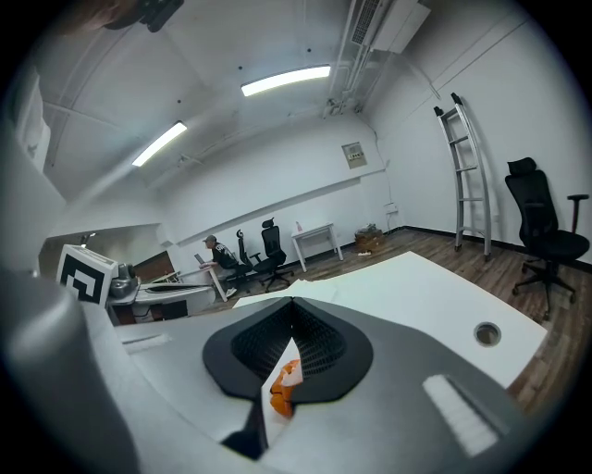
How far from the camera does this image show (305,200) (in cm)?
261.7

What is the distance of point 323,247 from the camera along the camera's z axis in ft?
9.084

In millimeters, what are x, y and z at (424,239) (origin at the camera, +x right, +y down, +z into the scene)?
(2068, 97, 1771)

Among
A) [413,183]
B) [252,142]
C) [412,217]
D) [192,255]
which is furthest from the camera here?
[192,255]

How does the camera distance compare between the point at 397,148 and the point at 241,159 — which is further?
the point at 241,159

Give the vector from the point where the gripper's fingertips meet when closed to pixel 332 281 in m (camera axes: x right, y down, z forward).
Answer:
(0.152, 0.139, 0.415)

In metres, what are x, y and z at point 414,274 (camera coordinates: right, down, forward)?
(0.384, 0.133, 0.358)

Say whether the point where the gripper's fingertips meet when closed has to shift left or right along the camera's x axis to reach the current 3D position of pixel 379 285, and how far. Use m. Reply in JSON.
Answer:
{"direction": "right", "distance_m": 0.278}

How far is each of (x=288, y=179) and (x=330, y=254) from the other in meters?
1.682

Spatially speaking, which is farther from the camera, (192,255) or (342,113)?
(192,255)

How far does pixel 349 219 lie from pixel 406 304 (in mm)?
2511

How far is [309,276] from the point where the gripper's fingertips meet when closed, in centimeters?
215.9

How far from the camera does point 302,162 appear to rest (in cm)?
245.5

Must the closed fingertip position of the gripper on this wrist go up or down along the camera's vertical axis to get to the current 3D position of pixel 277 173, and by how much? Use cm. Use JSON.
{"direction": "up", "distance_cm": 118.6}

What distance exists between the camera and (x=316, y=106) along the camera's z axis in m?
2.001

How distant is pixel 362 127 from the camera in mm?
2276

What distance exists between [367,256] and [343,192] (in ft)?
4.238

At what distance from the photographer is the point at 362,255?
7.108 ft

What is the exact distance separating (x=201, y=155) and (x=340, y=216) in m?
3.135

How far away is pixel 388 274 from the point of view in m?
0.422

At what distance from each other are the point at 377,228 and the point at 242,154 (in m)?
3.106

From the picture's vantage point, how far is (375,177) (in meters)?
2.436

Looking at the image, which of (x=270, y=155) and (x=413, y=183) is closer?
(x=413, y=183)

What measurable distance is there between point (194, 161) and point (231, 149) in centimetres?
89.0

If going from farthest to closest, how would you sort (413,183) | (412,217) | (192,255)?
1. (192,255)
2. (412,217)
3. (413,183)

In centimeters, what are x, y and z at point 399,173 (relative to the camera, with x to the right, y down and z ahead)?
(188.6, -109.1, 208.1)

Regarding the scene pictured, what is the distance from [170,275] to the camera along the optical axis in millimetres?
2646
